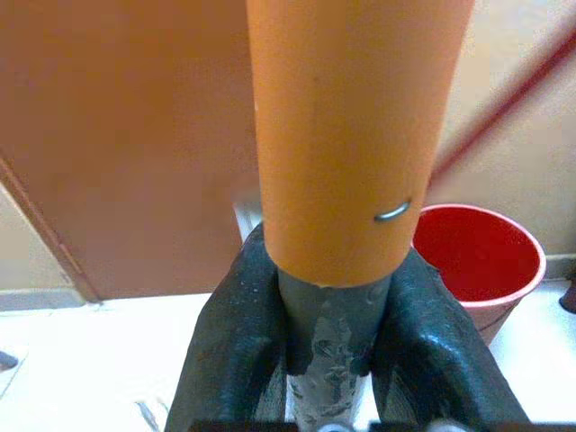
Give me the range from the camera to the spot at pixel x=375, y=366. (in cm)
around 7.2 centimeters
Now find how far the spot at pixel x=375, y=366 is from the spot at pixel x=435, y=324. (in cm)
around 1.8 centimeters
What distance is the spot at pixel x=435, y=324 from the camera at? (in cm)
around 6.0 centimeters
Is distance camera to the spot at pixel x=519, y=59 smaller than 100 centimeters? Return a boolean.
true
